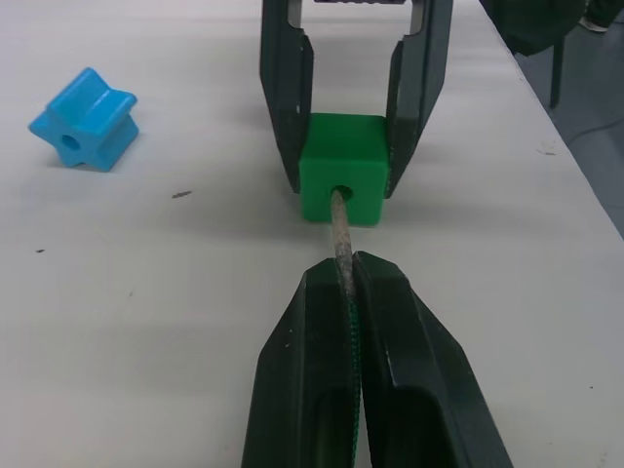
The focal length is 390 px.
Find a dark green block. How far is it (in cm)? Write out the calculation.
Position in the image: (344, 180)
Edges: (298, 167), (388, 172)
Size in pixels = √((388 − 298)² + (172 − 167)²) = 90 px
Real size ≈ 2.7 cm
Distance = focal length × real size ÷ size in pixels = 390 × 2.7 ÷ 90 = 11.7 cm
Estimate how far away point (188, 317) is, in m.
0.11
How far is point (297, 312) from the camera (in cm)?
7.3
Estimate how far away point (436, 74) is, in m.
0.12
